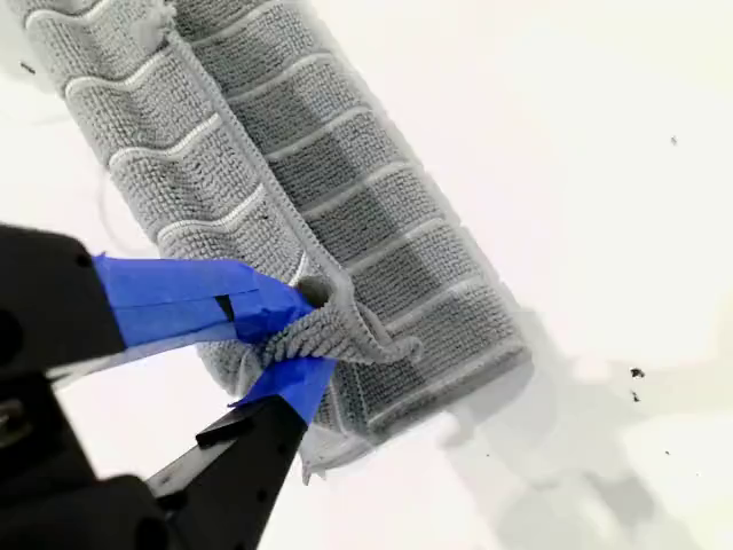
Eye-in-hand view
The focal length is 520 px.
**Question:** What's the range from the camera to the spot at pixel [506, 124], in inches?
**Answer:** 7.1 in

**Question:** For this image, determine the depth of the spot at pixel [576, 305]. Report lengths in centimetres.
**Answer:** 18.5 cm

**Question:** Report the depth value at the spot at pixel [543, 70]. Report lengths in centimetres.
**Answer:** 17.2 cm

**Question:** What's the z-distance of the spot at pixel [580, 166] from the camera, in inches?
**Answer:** 6.9 in

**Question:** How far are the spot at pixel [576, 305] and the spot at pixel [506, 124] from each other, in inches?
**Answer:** 2.7 in

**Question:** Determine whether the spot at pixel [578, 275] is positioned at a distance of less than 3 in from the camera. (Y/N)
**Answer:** N

